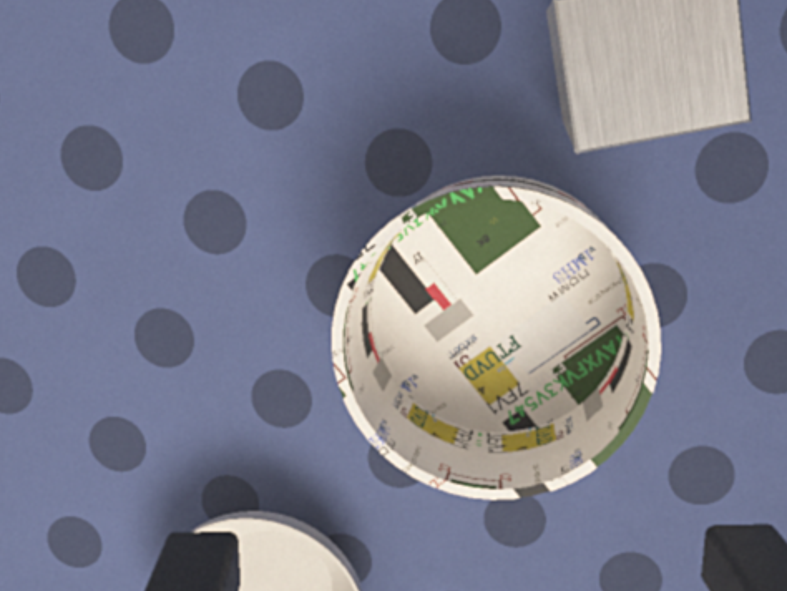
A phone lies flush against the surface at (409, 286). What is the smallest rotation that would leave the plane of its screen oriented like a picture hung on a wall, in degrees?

90

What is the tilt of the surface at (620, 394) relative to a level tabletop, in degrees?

86

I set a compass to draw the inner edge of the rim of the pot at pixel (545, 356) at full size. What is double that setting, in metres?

0.105

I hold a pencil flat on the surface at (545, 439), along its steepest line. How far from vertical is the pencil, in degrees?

4

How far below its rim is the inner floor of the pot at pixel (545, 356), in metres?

0.047

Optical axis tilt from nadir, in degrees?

16

